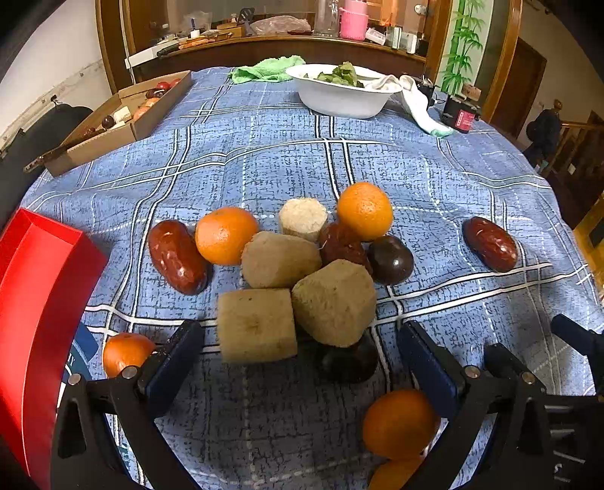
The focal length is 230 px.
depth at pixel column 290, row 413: 8.8cm
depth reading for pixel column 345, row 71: 23.7cm
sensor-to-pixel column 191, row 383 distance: 9.4cm
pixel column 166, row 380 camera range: 6.6cm
